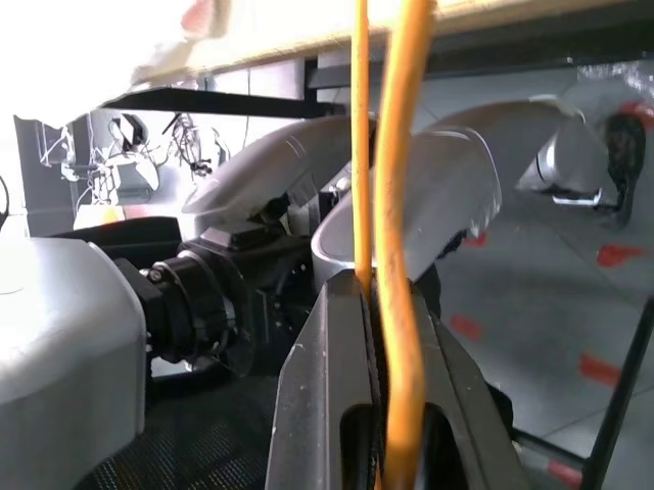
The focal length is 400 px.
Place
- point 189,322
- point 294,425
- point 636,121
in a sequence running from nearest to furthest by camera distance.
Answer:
point 294,425, point 189,322, point 636,121

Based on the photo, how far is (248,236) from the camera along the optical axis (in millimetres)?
201

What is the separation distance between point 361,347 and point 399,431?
14mm

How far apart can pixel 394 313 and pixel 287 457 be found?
0.093 ft

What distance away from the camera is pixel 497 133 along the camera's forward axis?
0.32m

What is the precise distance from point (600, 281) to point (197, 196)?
754 mm

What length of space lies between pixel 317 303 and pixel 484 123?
0.30 m

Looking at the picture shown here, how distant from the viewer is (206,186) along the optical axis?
28.6 centimetres

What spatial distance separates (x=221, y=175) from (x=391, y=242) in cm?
24.0

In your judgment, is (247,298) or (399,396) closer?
(399,396)

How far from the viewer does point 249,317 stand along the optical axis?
18.0cm

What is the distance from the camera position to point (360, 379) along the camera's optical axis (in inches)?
2.53

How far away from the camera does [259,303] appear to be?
18.2 centimetres

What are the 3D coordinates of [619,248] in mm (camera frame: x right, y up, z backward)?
(523, -6, -699)

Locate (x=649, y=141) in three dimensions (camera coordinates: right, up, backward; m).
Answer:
(0.513, 0.162, -0.623)

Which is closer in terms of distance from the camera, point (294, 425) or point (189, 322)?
point (294, 425)

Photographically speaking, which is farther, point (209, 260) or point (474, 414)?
point (209, 260)

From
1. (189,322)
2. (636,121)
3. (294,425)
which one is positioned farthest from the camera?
(636,121)

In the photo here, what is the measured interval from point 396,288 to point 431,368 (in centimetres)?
1.4

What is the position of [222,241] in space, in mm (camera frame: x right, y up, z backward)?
(-48, 2, -196)

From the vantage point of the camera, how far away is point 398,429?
0.204 ft

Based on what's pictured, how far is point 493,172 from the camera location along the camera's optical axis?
0.980 feet

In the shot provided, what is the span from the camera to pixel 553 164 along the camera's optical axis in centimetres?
43.5
